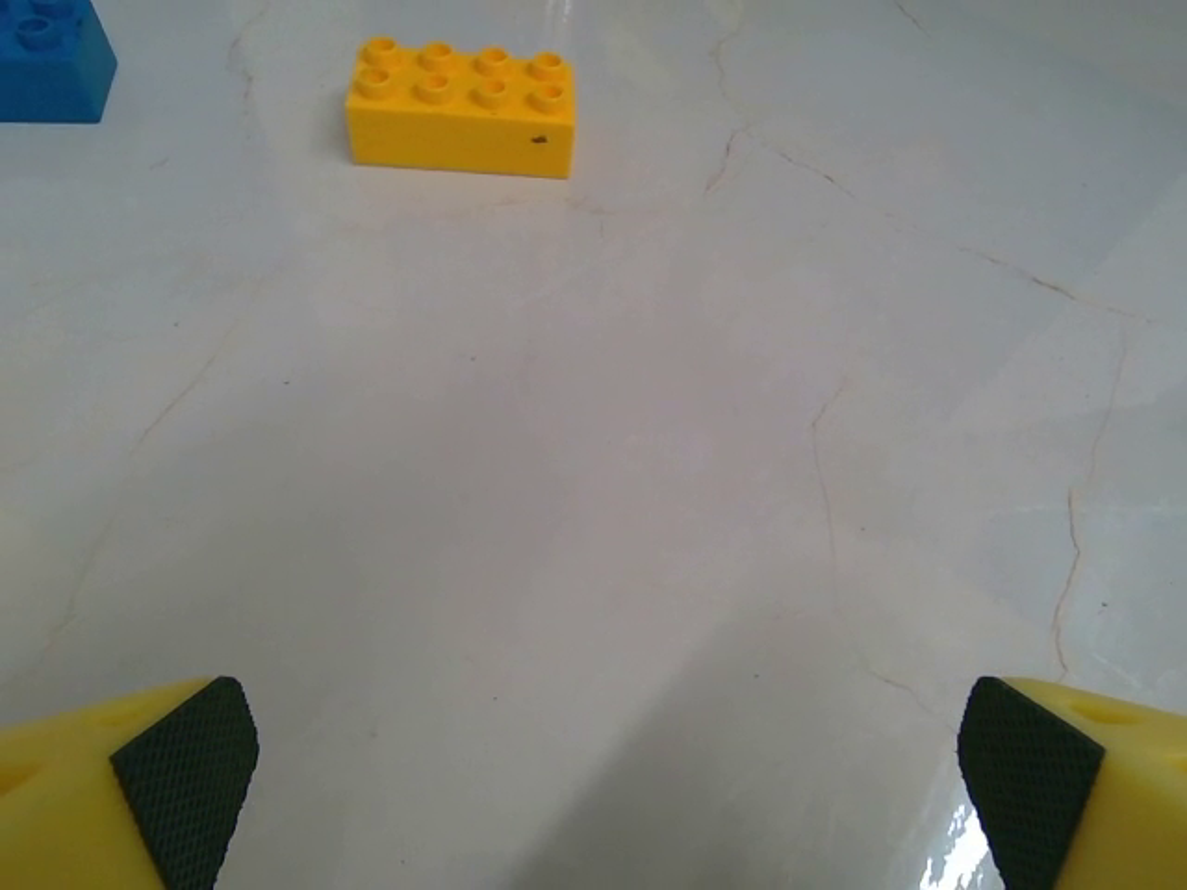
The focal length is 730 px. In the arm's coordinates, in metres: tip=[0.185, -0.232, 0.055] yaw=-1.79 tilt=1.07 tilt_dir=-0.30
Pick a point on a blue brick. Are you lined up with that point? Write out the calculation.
Blue brick: at (47, 60)
Spot straight below the gripper: (572, 782)
Error right in the image ≈ -0.144 m
Error up in the image ≈ 0.170 m
Image right, in the arm's axes = (cos(yaw), sin(yaw)) = (cos(-1.79), sin(-1.79)) = (-0.217, -0.976)
Image up, in the arm's axes = (-sin(yaw), cos(yaw)) = (0.976, -0.217)
Move = error right · image right + error up · image up = -0.144 · (-0.217, -0.976) + 0.170 · (0.976, -0.217) = (0.197, 0.104) m
Target = tip + move = (0.185, -0.232) + (0.197, 0.104) = (0.382, -0.128) m
Length of the move = √(0.197² + 0.104²) = 0.223 m
Lined up (within 0.02 m)? 0.223 ≥ 0.02, so no
